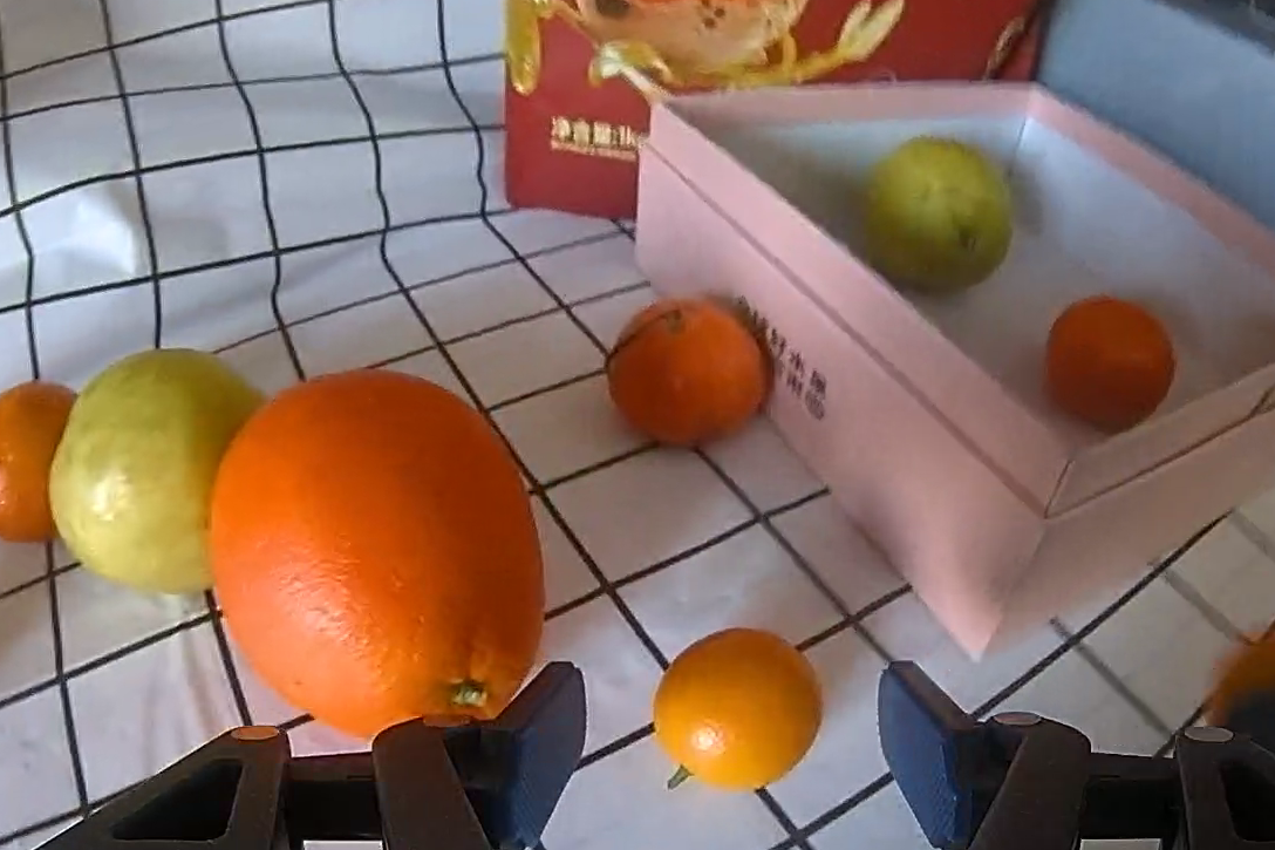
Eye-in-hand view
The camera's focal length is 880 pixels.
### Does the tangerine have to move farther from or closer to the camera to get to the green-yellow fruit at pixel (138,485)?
closer

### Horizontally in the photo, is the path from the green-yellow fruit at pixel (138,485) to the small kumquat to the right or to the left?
right

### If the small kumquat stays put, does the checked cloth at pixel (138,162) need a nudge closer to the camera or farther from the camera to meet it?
closer

